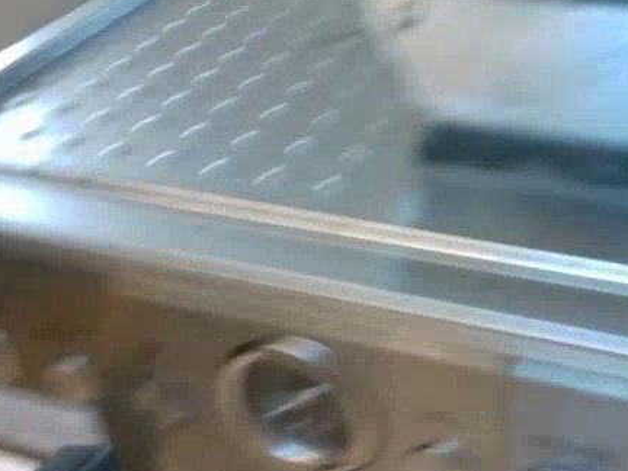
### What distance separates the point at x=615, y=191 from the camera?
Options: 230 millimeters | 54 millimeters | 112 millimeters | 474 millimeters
230 millimeters

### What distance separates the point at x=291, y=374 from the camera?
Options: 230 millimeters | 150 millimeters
230 millimeters

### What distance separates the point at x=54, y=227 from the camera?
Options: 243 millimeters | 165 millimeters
243 millimeters

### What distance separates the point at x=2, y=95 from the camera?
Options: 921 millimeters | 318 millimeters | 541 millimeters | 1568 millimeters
318 millimeters

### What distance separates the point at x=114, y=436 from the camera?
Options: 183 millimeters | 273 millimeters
273 millimeters

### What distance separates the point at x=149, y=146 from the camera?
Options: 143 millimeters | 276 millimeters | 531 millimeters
276 millimeters

